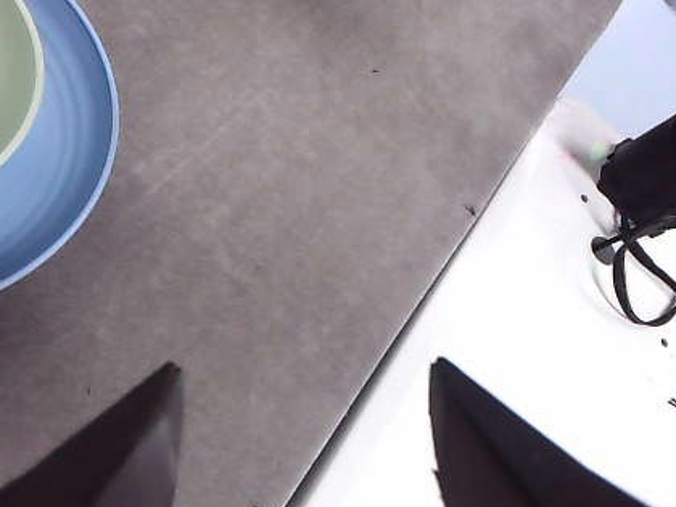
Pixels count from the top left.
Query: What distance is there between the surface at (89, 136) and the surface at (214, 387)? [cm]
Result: approx 12.7 centimeters
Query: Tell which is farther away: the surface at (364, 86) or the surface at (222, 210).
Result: The surface at (364, 86) sits farther back.
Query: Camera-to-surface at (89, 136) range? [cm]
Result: Its depth is about 30.3 centimeters.
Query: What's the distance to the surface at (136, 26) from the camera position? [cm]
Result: Around 38.1 centimeters.
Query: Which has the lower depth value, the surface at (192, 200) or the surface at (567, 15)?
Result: That would be the surface at (192, 200).
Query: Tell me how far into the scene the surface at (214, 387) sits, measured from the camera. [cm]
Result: Looks like 34.0 centimeters.
